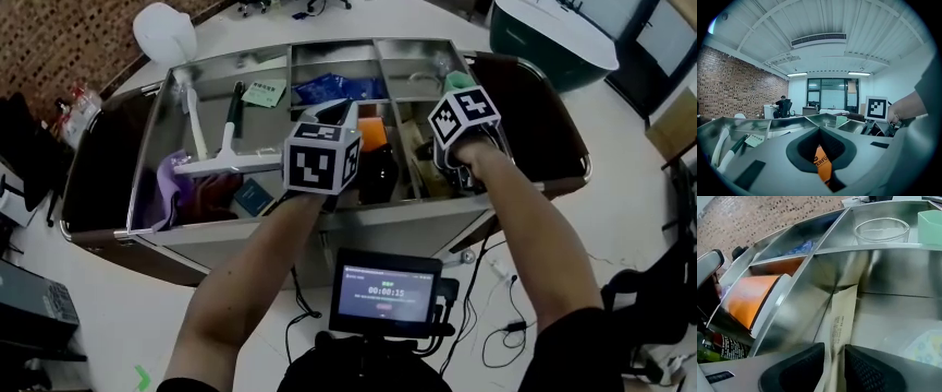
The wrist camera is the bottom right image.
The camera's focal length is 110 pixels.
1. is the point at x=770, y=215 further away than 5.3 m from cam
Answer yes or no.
no
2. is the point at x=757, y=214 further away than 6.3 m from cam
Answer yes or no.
no
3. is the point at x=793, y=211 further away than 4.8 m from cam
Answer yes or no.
no
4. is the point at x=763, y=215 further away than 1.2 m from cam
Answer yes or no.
yes
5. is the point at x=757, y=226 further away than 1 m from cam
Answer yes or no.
yes
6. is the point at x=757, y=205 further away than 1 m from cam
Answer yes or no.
yes
